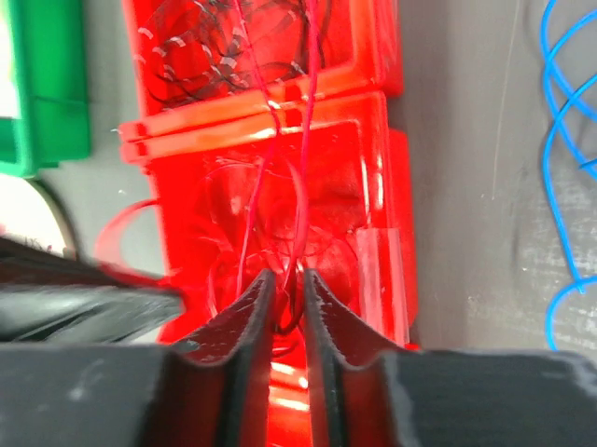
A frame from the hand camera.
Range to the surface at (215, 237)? 0.267 m
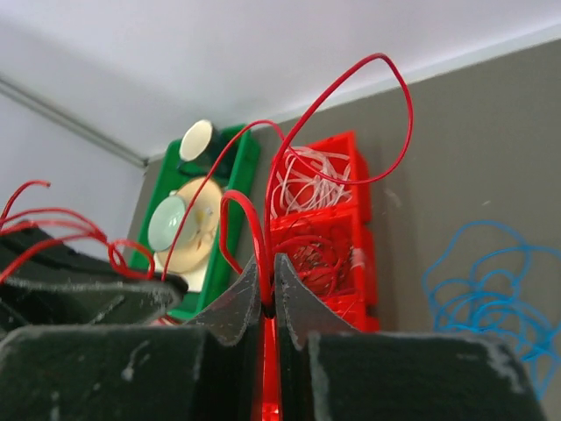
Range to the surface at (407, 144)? 0.507 m
